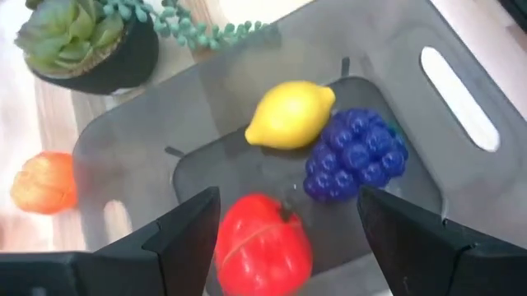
How is the yellow lemon positioned relative to the camera? Give its x, y, z in centimetres, where the axes are x right, y down, z forward. Answer: 1.8, -2.5, 16.2
